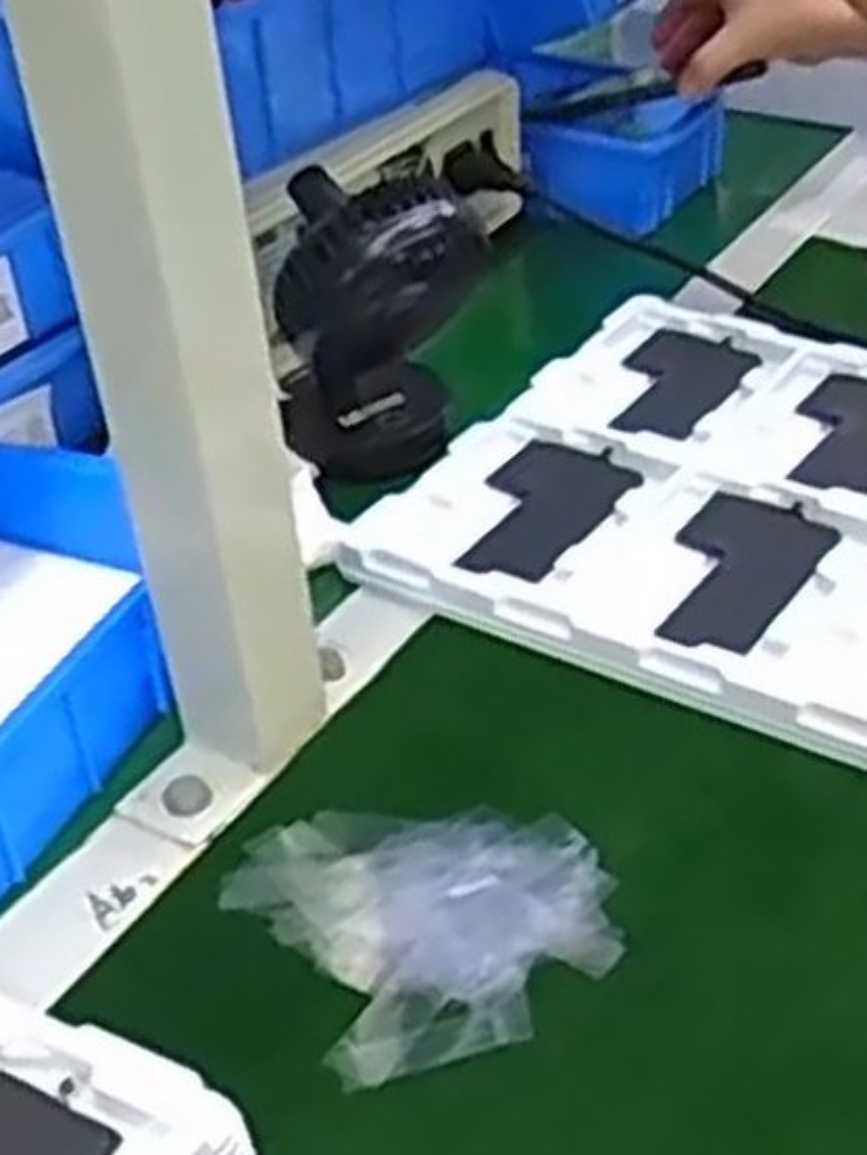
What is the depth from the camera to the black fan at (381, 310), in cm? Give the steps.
Opposite edges: (395, 178), (350, 484)
Actual size parallel to the image plane ≈ 14.4 cm
Size in pixels = sqrt((395 - 350)^2 + (484 - 178)^2) = 309 px
Focal length ≈ 1510 px
Depth = focal length * actual size / size in pixels = 1510 * 14.4 / 309 = 70.4 cm
